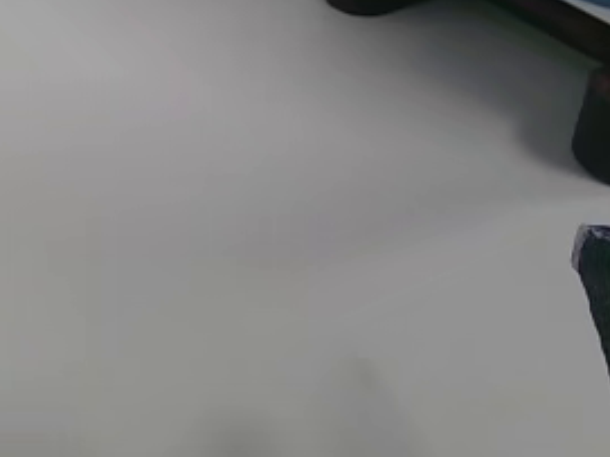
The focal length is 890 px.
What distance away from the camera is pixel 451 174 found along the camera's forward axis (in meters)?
0.197

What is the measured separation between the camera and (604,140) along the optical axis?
197 millimetres

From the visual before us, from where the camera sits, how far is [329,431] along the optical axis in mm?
142

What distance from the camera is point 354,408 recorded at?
0.145m

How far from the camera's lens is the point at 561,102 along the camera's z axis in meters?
0.223

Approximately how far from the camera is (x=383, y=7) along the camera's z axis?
0.828ft
